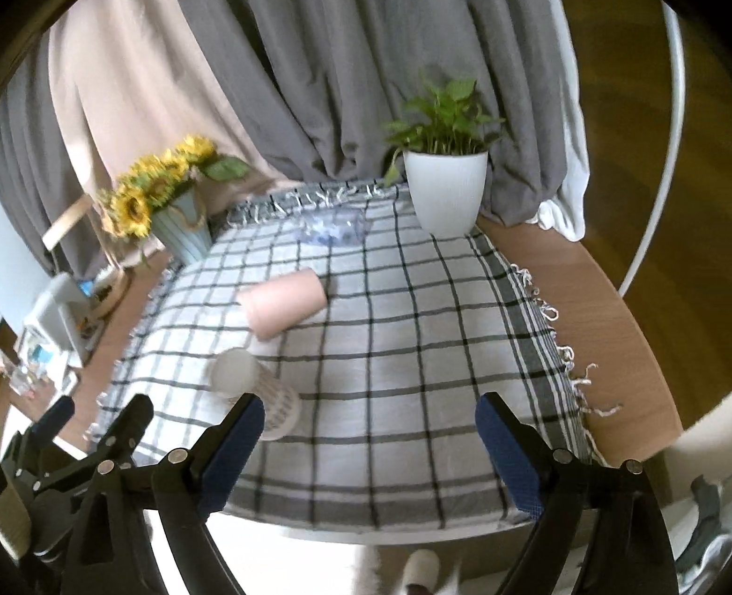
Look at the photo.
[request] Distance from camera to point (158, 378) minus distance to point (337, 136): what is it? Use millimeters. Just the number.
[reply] -188
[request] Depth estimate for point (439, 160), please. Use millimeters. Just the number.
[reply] 368
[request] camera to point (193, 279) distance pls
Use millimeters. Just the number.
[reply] 517
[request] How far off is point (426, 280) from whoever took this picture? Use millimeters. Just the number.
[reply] 405
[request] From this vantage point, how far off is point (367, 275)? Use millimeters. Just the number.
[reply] 432
